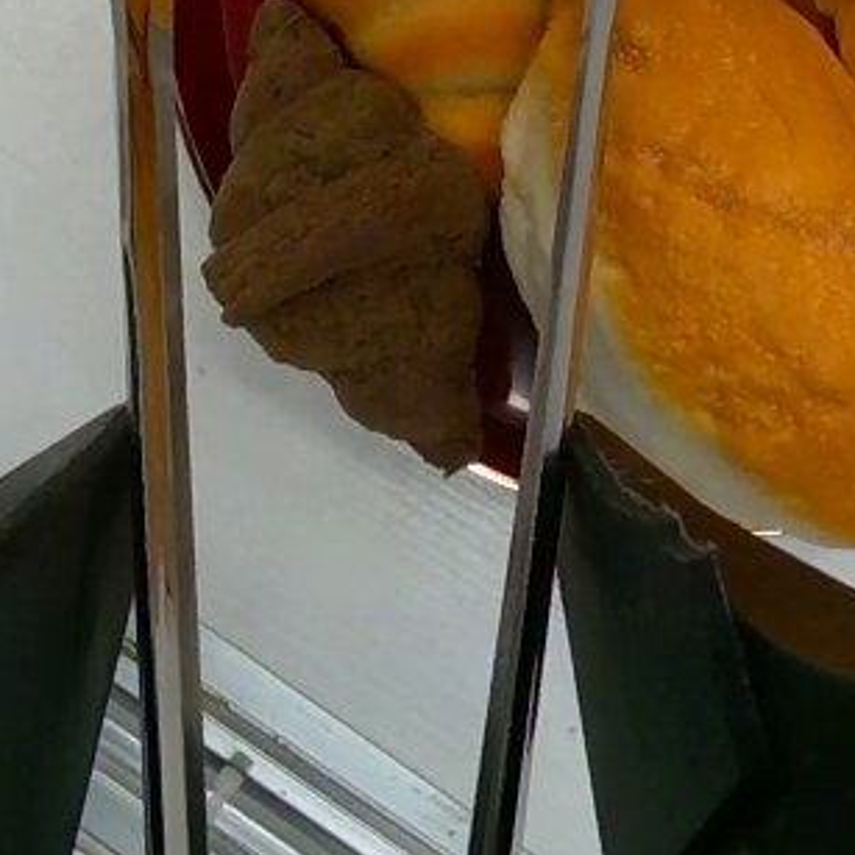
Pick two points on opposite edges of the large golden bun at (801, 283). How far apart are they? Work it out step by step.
Real size ≈ 10.0 cm
Edge pixels: (779, 527), (824, 45)
Apparent size = √((824 - 779)² + (527 - 45)²) = 484 px
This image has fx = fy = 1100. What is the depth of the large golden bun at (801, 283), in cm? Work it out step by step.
Distance = focal length × real size / apparent size = 1100 × 10.0 / 484 = 22.7 cm
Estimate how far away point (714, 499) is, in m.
0.238
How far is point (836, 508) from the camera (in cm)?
22.2
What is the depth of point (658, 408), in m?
0.221
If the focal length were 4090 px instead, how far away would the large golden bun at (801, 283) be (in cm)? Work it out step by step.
Distance = focal length × real size / apparent size = 4090 × 10.0 / 484 = 84.5 cm
